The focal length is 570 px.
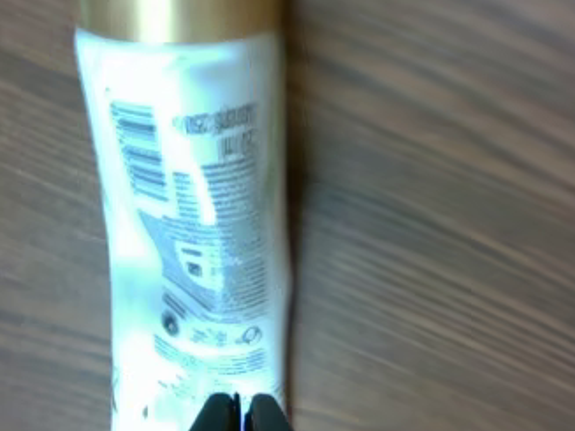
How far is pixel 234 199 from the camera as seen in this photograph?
138mm

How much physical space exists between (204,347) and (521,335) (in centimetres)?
10.9

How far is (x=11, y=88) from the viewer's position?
0.17 metres

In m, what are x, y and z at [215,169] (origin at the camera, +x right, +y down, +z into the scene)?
(-0.017, -0.011, 0.132)

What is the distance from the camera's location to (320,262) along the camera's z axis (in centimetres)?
19.4

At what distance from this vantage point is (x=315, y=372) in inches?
8.60

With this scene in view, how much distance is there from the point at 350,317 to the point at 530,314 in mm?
59

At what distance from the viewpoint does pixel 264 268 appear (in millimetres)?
153

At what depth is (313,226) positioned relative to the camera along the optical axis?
0.19m

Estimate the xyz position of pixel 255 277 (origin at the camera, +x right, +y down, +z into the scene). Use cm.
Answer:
(-0.9, 1.6, 15.3)

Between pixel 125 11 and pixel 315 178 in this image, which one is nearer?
pixel 125 11

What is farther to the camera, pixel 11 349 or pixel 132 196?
pixel 11 349

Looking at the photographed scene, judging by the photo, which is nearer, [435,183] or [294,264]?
[435,183]

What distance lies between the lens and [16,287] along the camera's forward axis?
0.708 feet

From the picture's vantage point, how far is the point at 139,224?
14.3 centimetres

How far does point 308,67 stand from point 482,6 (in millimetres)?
47

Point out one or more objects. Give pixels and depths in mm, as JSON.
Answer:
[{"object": "white tube", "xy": [194, 201], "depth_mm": 135}]

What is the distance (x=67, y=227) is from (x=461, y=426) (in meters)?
0.17
